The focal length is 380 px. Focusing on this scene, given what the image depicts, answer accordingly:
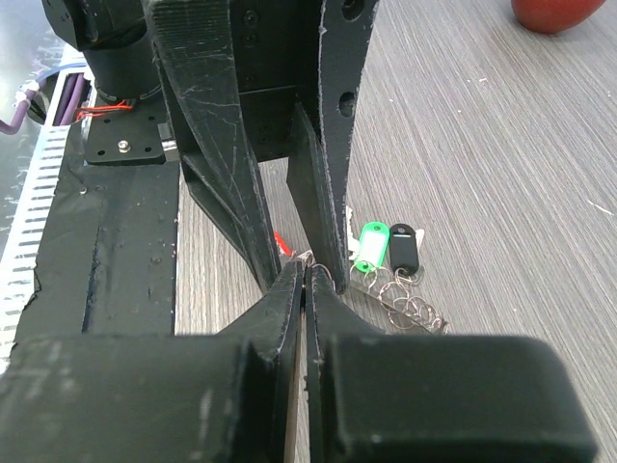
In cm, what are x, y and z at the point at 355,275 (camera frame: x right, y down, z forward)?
(3.4, 3.4, 28.6)

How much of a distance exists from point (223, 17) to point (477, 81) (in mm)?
396

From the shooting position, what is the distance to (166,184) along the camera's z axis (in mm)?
326

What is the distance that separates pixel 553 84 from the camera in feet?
1.404

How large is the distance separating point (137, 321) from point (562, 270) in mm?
329

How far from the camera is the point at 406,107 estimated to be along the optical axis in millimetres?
394

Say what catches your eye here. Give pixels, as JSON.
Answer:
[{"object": "red tag", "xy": [281, 241]}]

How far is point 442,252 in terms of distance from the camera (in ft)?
1.002

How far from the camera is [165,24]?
0.103 m

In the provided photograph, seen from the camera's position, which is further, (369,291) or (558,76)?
(558,76)

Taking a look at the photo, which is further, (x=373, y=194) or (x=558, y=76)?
(x=558, y=76)

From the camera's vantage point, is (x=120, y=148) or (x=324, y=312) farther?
(x=120, y=148)

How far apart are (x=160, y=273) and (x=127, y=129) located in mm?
152

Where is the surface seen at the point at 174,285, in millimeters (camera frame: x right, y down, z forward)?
(-101, 41, 280)

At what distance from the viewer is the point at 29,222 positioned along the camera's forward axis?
298 mm

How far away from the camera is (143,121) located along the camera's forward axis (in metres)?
0.353

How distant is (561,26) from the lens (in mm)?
458

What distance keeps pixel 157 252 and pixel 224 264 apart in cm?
5.3
